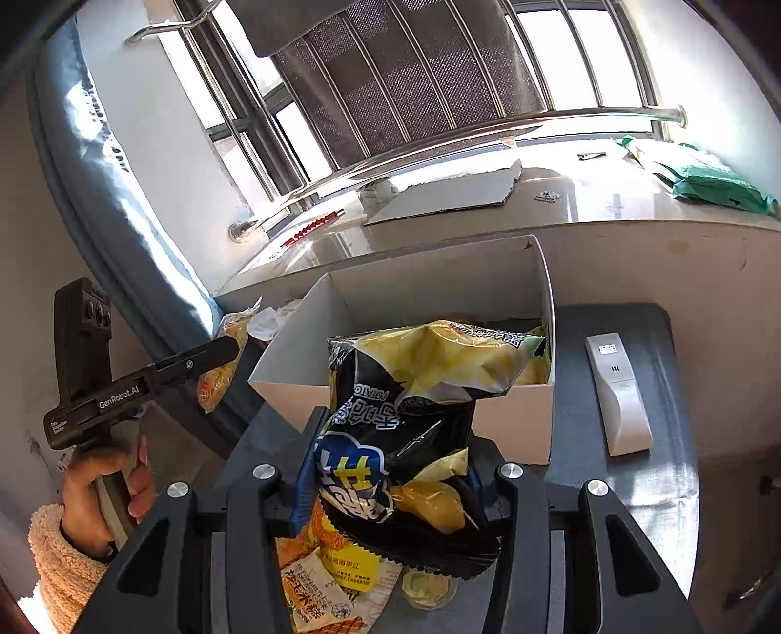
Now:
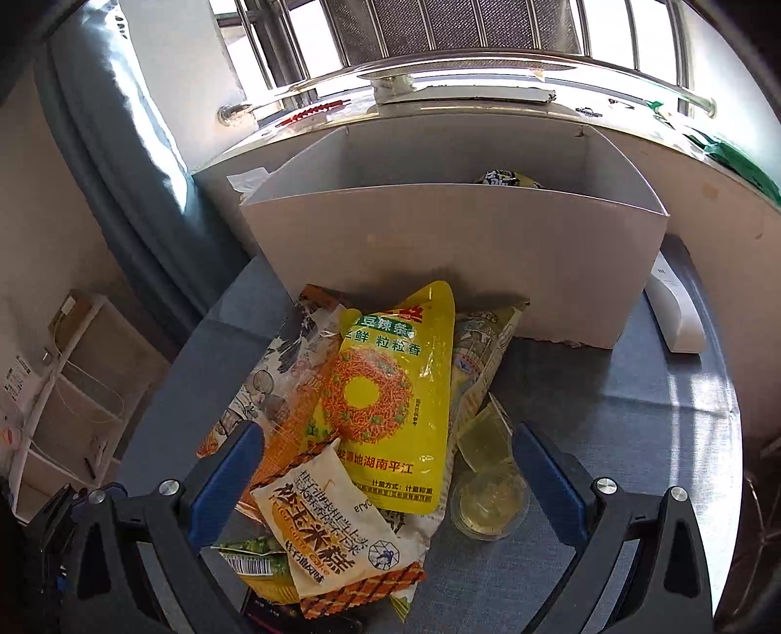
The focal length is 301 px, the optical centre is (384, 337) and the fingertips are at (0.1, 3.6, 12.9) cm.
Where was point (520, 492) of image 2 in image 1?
[447, 580]
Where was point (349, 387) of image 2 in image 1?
[324, 518]
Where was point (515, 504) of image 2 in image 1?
[443, 587]
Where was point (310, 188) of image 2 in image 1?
[304, 344]
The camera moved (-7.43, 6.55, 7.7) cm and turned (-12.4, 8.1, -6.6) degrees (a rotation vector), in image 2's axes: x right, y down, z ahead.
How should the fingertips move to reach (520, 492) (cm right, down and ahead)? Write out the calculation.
In image 1: (447, 580)
Lens distortion: too large to triangulate
Depth ≈ 14.1 cm
Right of the camera ≈ 7.7 cm
Down from the camera ≈ 8.8 cm
Offset = (right, down, depth) - fingertips = (7.7, 8.8, 14.1) - (0.1, 3.6, 12.9) = (7.6, 5.2, 1.2) cm
Would the fingertips close on that exact spot? no
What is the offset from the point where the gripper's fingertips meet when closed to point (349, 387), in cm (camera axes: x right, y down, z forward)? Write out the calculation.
In image 1: (324, 518)
Lens distortion: too large to triangulate
Depth ≈ 14.1 cm
Right of the camera = (x - centre x) × depth / focal length = (349 - 384) × 14.1 / 301 = -1.6 cm
Down from the camera = (y - centre y) × depth / focal length = (387 - 337) × 14.1 / 301 = 2.3 cm
Offset = (right, down, depth) - fingertips = (-1.6, 2.3, 14.1) - (0.1, 3.6, 12.9) = (-1.7, -1.3, 1.2) cm
Would the fingertips close on that exact spot? maybe
